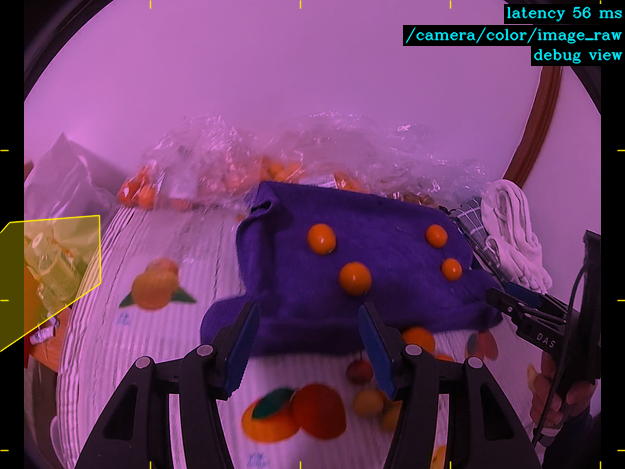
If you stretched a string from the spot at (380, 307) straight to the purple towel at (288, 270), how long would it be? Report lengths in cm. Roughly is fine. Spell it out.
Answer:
Ten centimetres
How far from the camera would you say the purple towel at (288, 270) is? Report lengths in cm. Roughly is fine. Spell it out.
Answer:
Twenty-three centimetres
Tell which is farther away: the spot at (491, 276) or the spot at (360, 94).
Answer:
The spot at (360, 94)
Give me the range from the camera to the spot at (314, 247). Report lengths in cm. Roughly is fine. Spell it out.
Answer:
Twenty-five centimetres
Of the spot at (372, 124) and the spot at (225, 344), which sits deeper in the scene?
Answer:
The spot at (372, 124)
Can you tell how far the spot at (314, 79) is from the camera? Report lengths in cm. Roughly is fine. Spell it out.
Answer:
Twenty-nine centimetres
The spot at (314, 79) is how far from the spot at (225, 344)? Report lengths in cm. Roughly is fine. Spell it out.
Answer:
Thirty-eight centimetres
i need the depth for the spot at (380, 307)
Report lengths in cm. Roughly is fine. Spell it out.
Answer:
Twenty-two centimetres
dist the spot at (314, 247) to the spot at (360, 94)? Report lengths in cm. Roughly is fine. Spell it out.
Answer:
Twenty-nine centimetres
